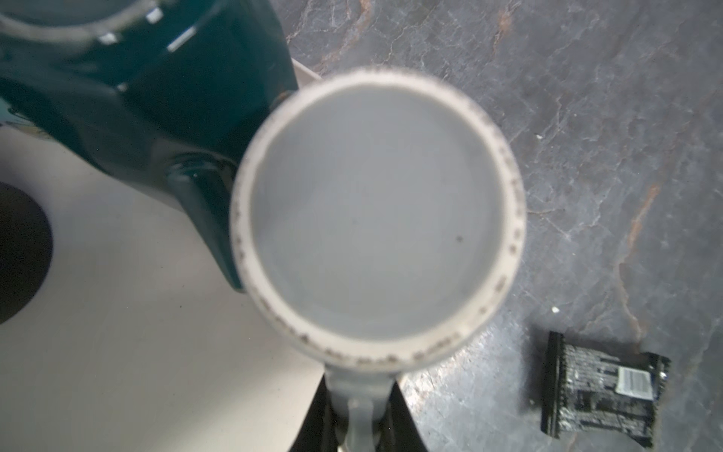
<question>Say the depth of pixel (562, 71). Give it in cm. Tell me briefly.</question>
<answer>Along the camera's viewing axis, pixel (562, 71) is 20.2 centimetres out.</answer>
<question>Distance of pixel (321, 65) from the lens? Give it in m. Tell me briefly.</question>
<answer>In this image, the depth of pixel (321, 65) is roughly 0.179 metres.</answer>
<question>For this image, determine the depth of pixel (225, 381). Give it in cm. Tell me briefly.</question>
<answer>From where the picture was taken, pixel (225, 381) is about 14.3 centimetres away.</answer>
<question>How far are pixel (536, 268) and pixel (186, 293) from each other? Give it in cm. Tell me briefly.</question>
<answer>A string stretched from pixel (536, 268) to pixel (186, 293) would measure 22.6 centimetres.</answer>
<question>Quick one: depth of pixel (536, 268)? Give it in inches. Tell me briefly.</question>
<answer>Along the camera's viewing axis, pixel (536, 268) is 6.9 inches out.</answer>
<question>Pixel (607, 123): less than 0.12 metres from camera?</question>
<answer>no</answer>
